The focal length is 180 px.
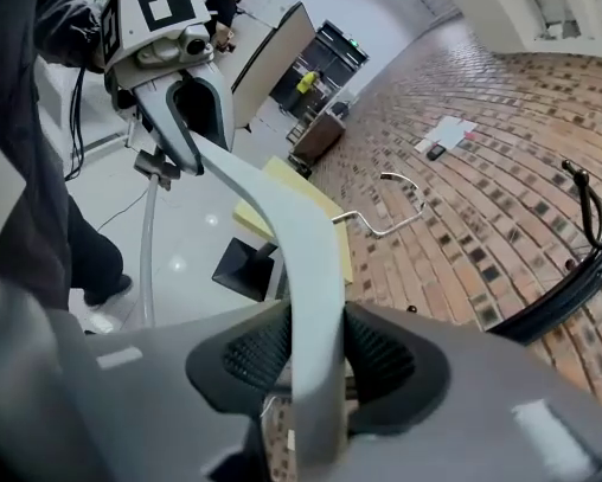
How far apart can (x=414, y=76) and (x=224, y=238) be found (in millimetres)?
2870

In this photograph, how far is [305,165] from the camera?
2.968m

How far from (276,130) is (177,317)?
3.522 meters

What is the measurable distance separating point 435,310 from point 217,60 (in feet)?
8.652

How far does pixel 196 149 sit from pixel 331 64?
510.2 cm

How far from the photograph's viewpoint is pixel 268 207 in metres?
0.123

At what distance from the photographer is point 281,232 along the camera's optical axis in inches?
4.60

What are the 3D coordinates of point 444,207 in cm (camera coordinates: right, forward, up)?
(55.4, 56.2, 11.4)

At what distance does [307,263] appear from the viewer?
0.112 m

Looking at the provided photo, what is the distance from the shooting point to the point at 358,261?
2.816ft

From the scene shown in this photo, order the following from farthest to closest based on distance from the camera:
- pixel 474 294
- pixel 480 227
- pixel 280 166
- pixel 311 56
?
pixel 311 56 → pixel 280 166 → pixel 480 227 → pixel 474 294

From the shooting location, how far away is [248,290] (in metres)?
1.247

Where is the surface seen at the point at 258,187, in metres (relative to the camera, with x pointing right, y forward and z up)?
(-0.032, 0.128, 0.039)

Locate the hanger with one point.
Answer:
(296, 272)

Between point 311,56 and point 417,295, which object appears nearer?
point 417,295

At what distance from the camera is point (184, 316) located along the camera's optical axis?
0.924 metres

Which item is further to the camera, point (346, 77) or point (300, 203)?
point (346, 77)

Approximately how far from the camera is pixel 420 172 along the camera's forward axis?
764 millimetres
